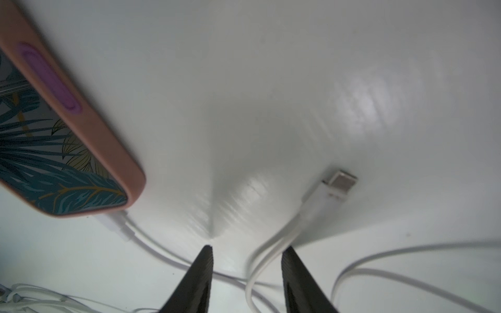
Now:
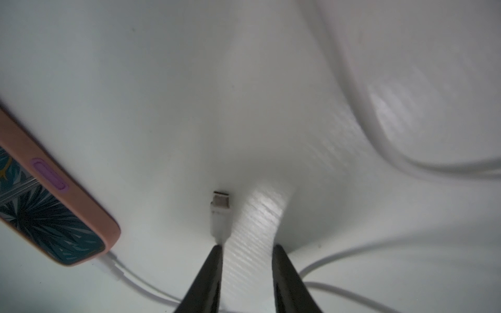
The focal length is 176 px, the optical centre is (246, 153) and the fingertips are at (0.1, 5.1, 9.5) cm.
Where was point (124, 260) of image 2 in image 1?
[136, 218]
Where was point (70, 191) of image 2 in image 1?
[83, 116]
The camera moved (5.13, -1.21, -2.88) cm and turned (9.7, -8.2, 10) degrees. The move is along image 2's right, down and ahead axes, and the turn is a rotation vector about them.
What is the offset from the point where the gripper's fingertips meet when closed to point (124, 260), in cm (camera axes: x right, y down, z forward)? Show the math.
Match in image 1: (136, 218)
Lens distortion: small
Without the rotation = (136, 218) rotated by (-9.7, 8.2, -10) degrees = (176, 265)
Parallax in x = 176 - 124 = 52 px
Pixels from centre = 176 - 246 = -70 px
Depth = (focal length * move right - pixels from centre * move ahead) / parallax = (176 * 5.13 - (-70) * (-2.88)) / 52 = (902.88 - 201.6) / 52 = 701.28 / 52 = 13.5 cm
Right of the camera ≈ -9.4 cm
Down from the camera ≈ 7.7 cm
From the fingertips = (right, down, depth) - fingertips = (-9.4, 7.7, 13.5) - (0.1, 5.1, 9.5) = (-9.5, 2.6, 4.0) cm
Between the fingers? no
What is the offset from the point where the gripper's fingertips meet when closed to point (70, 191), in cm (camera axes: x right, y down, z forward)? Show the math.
Match in image 1: (83, 116)
Lens distortion: small
Without the rotation = (83, 116) rotated by (-9.7, 8.2, -10) degrees = (124, 172)
Parallax in x = 124 - 70 = 54 px
Pixels from centre = 124 - 246 = -122 px
Depth = (focal length * move right - pixels from centre * move ahead) / parallax = (176 * 5.13 - (-122) * (-2.88)) / 54 = (902.88 - 351.36) / 54 = 551.52 / 54 = 10.2 cm
Right of the camera ≈ -10.2 cm
Down from the camera ≈ 2.0 cm
From the fingertips = (right, down, depth) - fingertips = (-10.2, 2.0, 10.2) - (0.1, 5.1, 9.5) = (-10.3, -3.1, 0.7) cm
Between the fingers? no
